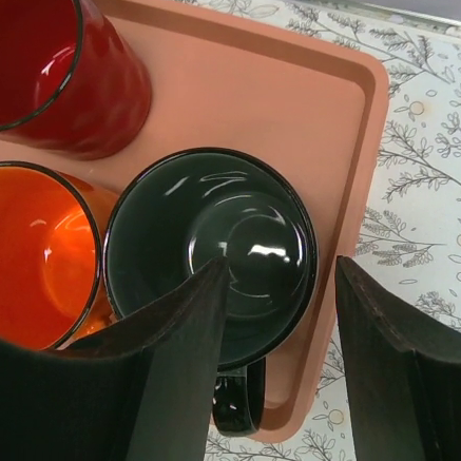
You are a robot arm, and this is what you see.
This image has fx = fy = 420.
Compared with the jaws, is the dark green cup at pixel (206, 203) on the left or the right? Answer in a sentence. The dark green cup at pixel (206, 203) is positioned to the gripper's left.
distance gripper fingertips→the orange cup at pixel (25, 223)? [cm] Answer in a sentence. The orange cup at pixel (25, 223) lies roughly 16 cm from the fingertips.
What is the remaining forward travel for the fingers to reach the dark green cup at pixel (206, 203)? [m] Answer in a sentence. Along where the gripper points, the separation between its tips and the dark green cup at pixel (206, 203) is 0.04 m.
